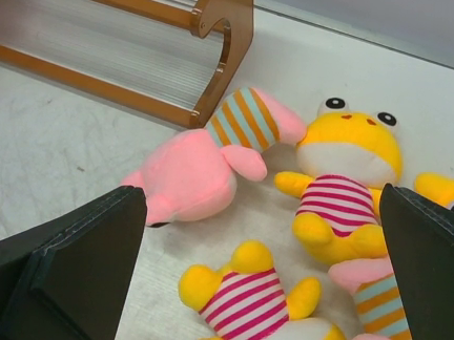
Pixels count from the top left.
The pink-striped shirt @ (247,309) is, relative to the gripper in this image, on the left.
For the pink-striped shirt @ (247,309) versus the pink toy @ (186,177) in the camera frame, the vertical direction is down.
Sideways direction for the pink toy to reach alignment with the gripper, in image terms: right.
